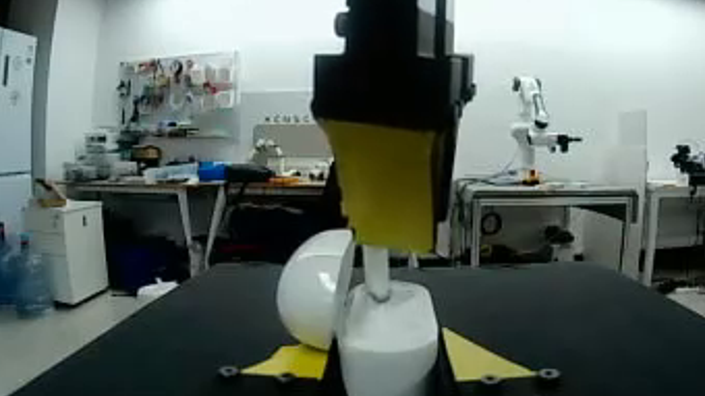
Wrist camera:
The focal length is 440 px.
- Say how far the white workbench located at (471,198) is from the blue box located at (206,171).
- 1746 mm
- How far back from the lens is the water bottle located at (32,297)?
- 1821 mm
